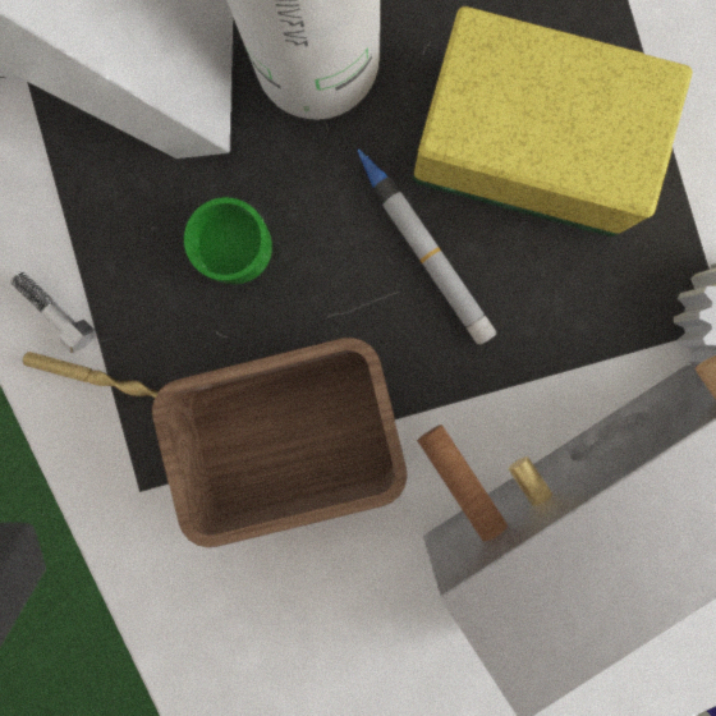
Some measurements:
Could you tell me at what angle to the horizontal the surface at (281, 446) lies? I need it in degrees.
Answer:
0 deg
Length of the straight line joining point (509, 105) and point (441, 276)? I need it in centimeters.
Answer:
7cm
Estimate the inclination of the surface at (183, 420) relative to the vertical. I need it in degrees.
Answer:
0 deg
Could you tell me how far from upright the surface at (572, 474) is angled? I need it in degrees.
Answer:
0 deg
